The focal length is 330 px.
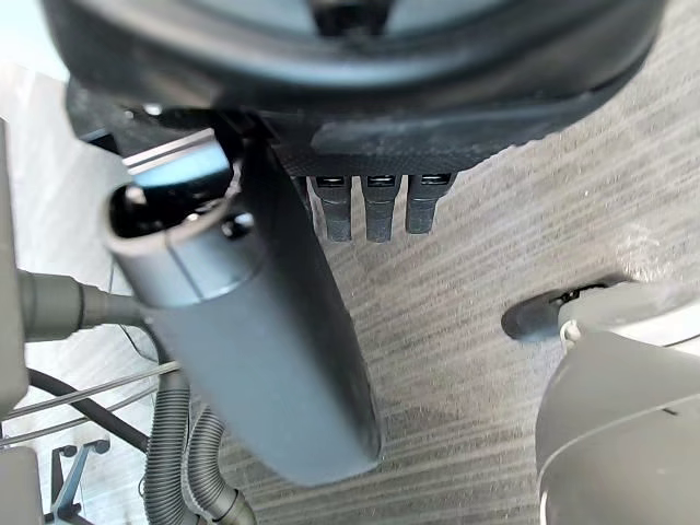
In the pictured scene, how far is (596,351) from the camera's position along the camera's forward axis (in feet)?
0.665

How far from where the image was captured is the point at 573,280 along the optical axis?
0.540 m

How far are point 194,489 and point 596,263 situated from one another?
695mm

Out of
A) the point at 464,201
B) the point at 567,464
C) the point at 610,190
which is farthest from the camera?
the point at 464,201

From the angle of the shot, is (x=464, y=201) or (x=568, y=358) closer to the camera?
(x=568, y=358)

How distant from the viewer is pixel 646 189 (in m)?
0.497

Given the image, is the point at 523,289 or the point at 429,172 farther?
the point at 523,289

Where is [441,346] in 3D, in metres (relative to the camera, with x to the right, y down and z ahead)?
(0.173, 0.157, 0.650)

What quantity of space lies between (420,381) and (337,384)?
65.6 centimetres

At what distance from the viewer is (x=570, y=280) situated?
0.543 m

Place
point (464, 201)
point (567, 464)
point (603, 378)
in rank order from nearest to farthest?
point (567, 464), point (603, 378), point (464, 201)

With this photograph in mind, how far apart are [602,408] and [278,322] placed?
0.523ft

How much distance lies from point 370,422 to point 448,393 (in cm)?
62.8

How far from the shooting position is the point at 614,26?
43 millimetres

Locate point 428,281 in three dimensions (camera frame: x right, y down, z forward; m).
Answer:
(0.152, 0.031, 0.671)

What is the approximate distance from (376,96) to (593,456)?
0.144 m

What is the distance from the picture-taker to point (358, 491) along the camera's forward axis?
0.723 meters

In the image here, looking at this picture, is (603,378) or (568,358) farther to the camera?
(568,358)

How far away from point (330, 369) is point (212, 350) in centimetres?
2.1

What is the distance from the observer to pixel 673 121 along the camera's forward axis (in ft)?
1.586

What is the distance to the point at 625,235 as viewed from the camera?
0.508 metres

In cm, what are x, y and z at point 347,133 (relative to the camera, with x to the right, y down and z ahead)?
(-0.1, -2.4, 5.9)

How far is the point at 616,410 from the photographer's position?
13.6cm
